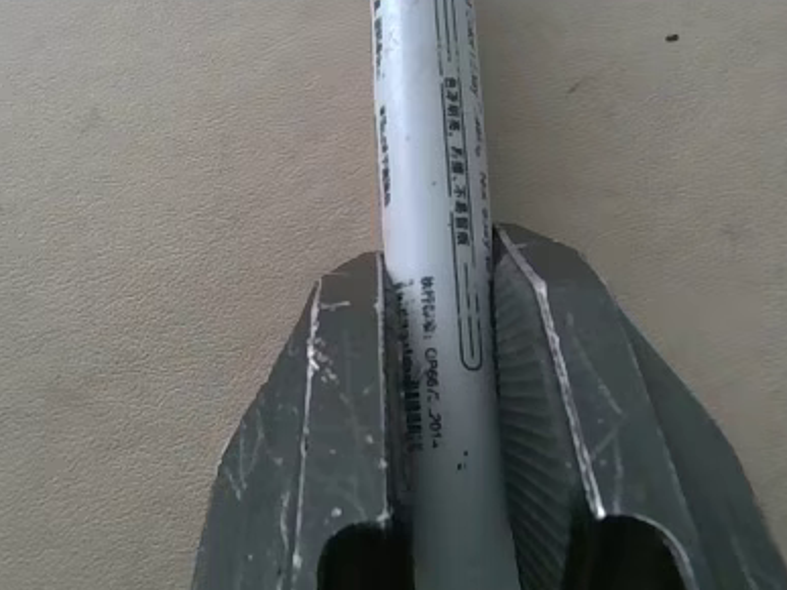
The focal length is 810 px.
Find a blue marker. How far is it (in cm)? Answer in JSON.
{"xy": [436, 251], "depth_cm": 9.1}
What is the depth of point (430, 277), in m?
0.091
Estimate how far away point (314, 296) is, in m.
0.087
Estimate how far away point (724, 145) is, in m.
0.111
